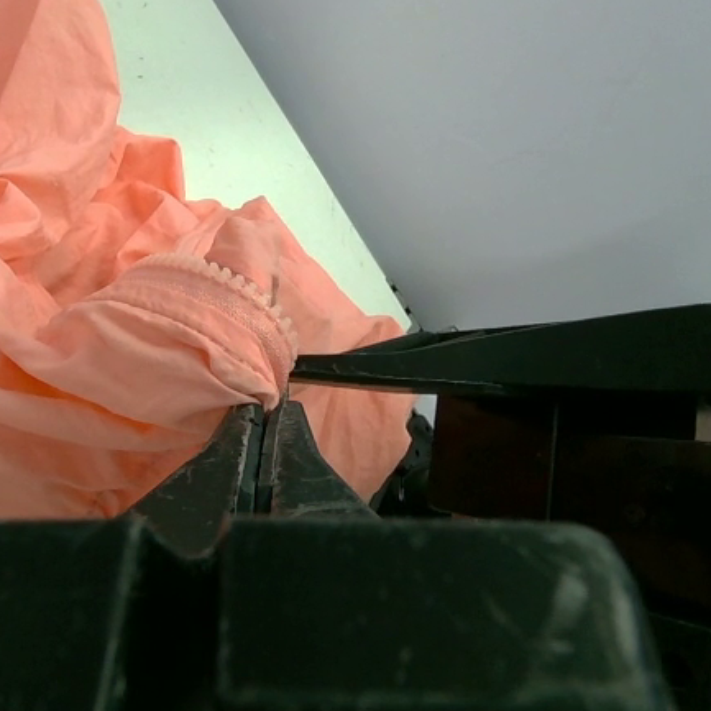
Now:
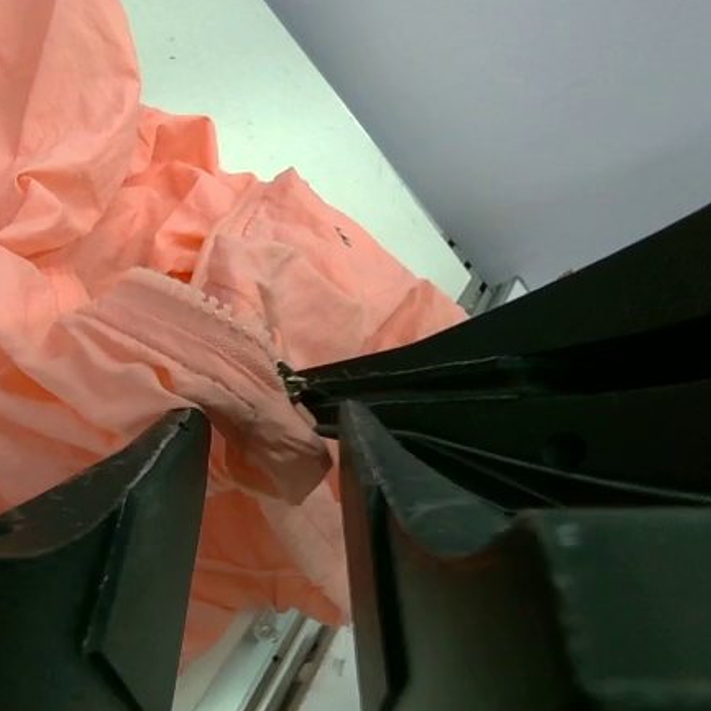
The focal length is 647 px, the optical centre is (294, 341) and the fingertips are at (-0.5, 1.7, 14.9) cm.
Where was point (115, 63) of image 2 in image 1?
[96, 74]
